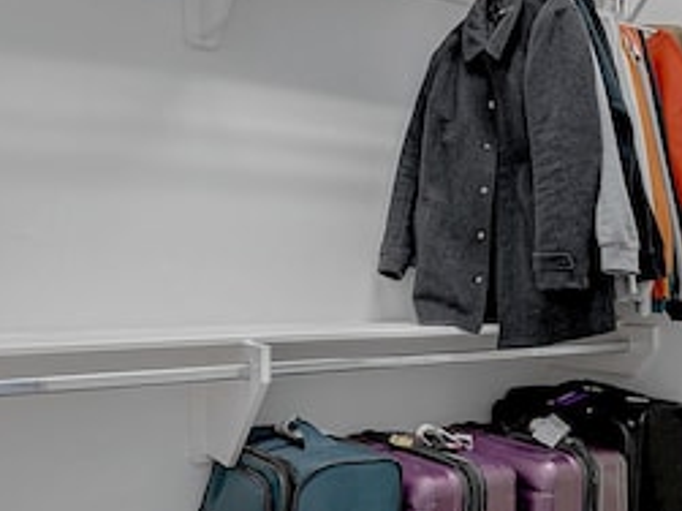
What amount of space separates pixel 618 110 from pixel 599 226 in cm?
30

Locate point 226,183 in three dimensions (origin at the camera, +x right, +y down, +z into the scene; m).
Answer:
(-0.26, -0.17, 1.77)

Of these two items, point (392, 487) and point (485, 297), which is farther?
point (485, 297)

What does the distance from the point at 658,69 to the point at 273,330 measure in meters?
1.15

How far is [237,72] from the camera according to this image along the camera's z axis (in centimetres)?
179

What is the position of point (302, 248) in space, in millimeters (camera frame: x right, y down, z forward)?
(-86, -17, 1867)

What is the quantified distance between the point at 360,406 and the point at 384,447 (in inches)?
12.0

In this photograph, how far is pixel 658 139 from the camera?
5.66ft

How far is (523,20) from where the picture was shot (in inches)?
68.4

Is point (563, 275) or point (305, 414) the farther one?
point (305, 414)

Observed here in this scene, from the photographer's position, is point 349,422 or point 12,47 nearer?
point 12,47

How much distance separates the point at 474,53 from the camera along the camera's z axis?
1779mm

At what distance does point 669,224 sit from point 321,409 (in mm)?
952

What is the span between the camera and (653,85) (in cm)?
178

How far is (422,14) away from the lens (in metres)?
2.05

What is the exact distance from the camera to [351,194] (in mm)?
1937

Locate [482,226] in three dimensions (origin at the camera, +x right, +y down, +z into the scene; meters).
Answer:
(0.34, -0.07, 1.73)

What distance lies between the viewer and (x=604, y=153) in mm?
1558

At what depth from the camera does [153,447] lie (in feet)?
5.44

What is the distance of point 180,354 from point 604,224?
3.17 feet

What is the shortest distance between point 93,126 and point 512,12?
99cm
